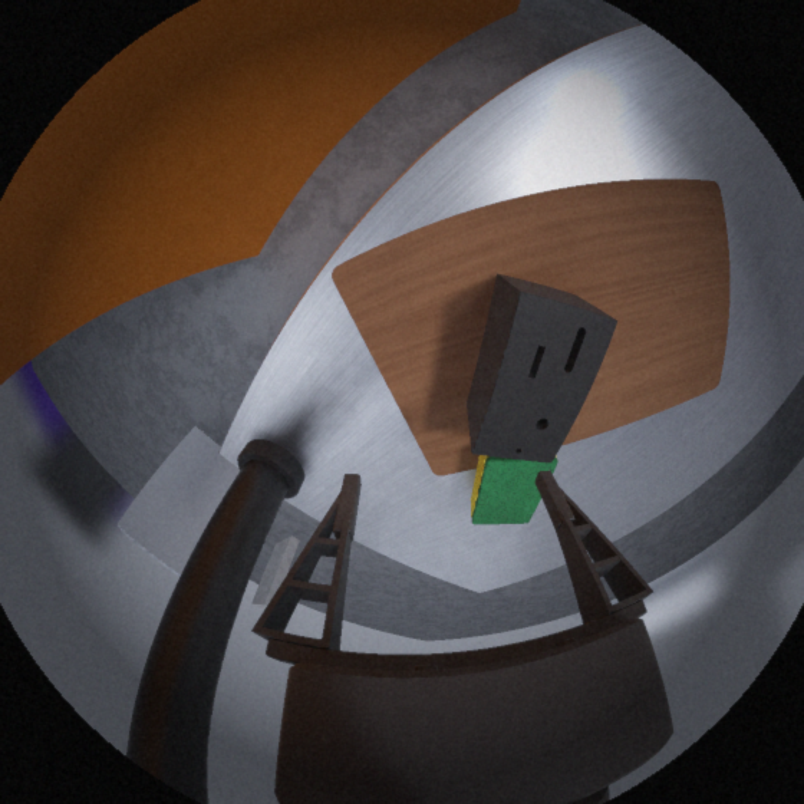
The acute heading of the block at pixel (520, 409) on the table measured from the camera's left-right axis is 84 deg.
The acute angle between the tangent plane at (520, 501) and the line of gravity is 90 deg.
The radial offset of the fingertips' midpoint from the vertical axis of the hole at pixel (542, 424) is 6.2 cm.
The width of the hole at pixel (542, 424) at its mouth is 0.9 cm.
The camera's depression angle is 55 deg.
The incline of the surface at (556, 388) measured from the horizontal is 0 deg.
